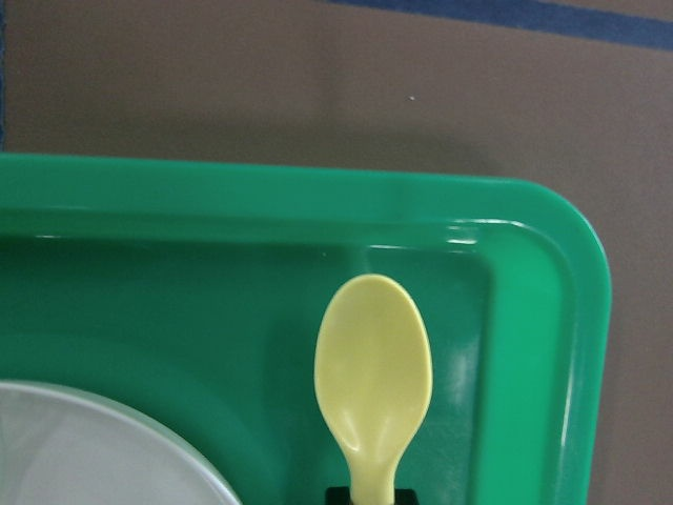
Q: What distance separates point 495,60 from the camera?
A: I'd estimate 17.4 cm.
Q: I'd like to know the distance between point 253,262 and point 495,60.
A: Around 11.2 cm, point to point.
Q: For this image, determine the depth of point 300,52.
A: Its depth is about 16.8 cm.
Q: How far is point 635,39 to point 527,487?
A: It's about 17.1 cm.
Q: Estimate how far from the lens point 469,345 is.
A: Roughly 17.8 cm from the viewpoint.
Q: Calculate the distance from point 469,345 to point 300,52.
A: Around 12.0 cm.
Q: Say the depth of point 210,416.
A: I'd say 17.2 cm.
